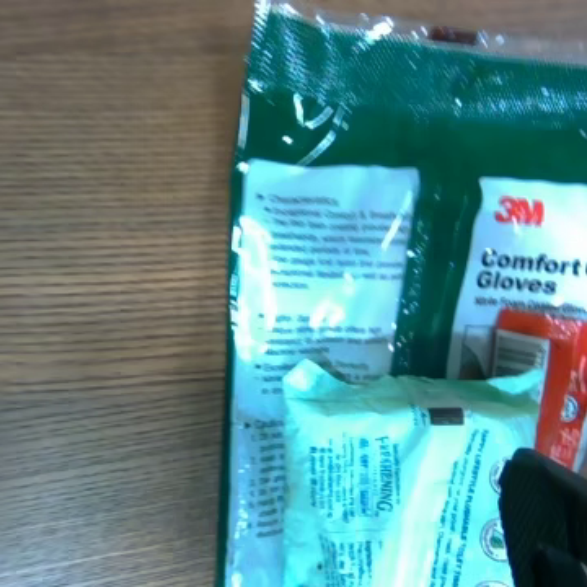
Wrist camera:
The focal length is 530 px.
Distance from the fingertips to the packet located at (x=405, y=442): 7.1 cm.
